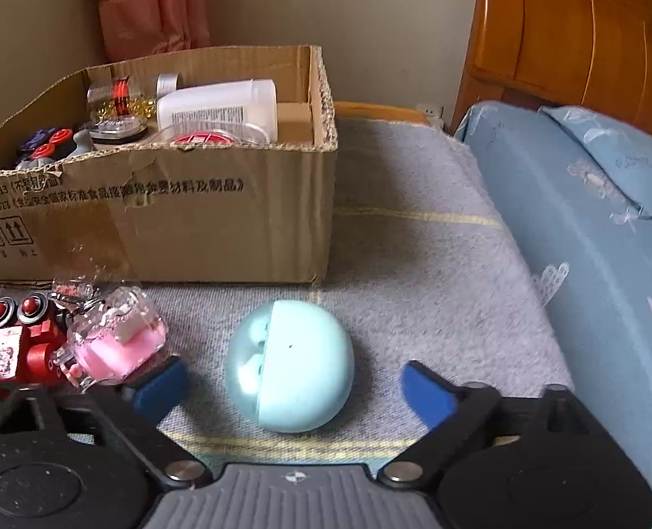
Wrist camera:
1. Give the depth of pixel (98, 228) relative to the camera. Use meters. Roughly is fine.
0.14 meters
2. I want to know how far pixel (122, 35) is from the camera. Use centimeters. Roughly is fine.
58 centimeters
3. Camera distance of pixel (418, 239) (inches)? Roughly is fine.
9 inches
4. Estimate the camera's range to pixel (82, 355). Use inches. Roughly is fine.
5 inches
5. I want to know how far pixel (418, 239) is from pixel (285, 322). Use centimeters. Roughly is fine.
12 centimeters
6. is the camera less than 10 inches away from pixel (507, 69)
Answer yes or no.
no
